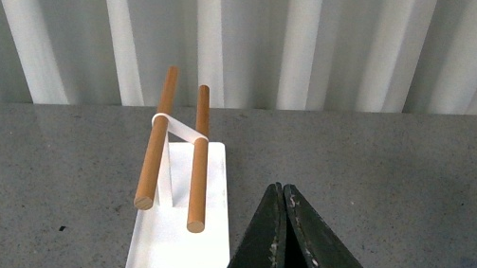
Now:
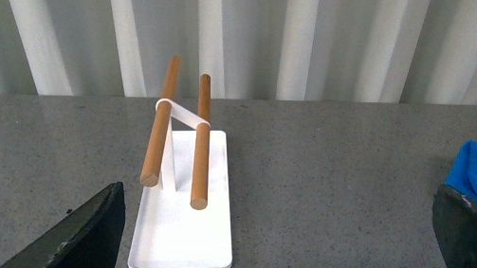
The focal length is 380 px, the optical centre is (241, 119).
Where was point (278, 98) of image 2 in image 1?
[278, 107]
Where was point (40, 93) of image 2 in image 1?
[35, 101]
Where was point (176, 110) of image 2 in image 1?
[173, 125]
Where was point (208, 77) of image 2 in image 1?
[206, 88]
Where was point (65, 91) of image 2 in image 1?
[61, 99]
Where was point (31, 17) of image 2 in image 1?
[26, 25]
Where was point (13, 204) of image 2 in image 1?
[4, 220]
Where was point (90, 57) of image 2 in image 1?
[86, 65]
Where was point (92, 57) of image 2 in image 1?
[88, 65]
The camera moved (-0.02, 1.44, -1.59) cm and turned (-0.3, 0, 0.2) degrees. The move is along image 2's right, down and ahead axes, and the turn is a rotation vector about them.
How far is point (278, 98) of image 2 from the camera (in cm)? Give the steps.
In image 1: (278, 107)
Lens distortion: small
Corrected for the turn = (278, 107) rotated by (0.3, 0, -0.2) degrees = (278, 105)
Parallax in y = 105 − 98 = 7 px, too small to triangulate
Depth ≈ 73.1 cm
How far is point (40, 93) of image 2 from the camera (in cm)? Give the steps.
In image 1: (35, 101)
Lens distortion: small
Corrected for the turn = (35, 101) rotated by (0.3, 0, -0.2) degrees = (35, 100)
Parallax in y = 100 − 93 = 7 px, too small to triangulate
Depth ≈ 70.3 cm
